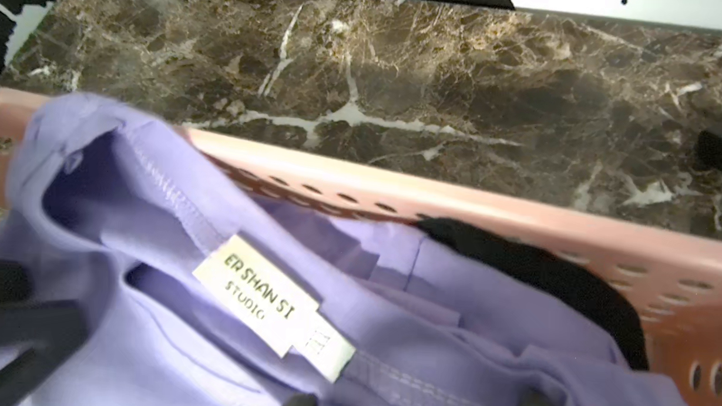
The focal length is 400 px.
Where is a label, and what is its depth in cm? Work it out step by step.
Position in the image: (256, 294)
Endpoints: (213, 252), (342, 368)
Apparent size = √((342 − 213)² + (368 − 252)²) = 173 px
Actual size ≈ 5.2 cm
Depth = focal length × actual size / apparent size = 400 × 5.2 / 173 = 12.0 cm
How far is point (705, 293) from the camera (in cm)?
10.0
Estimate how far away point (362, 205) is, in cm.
13.4
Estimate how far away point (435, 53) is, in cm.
23.9
